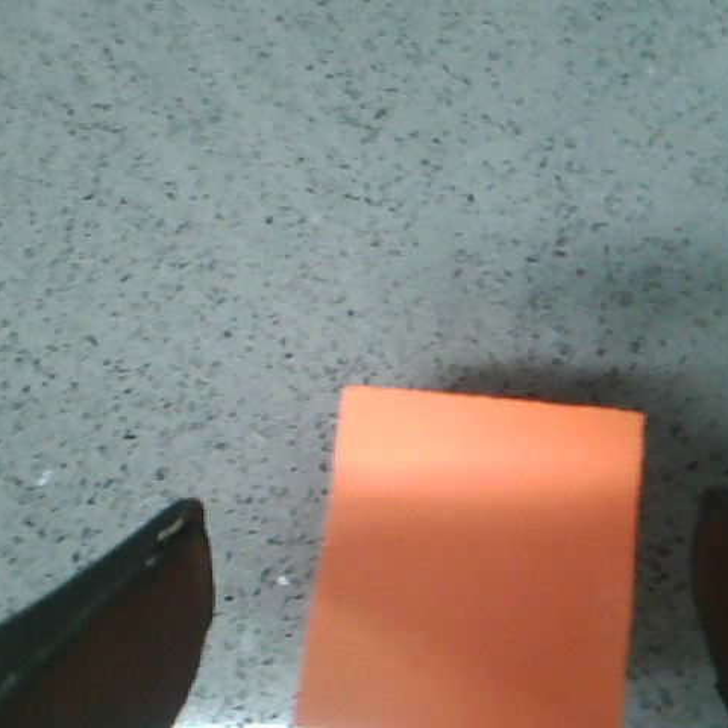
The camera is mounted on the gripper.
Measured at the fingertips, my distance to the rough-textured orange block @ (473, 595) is 25 millimeters.
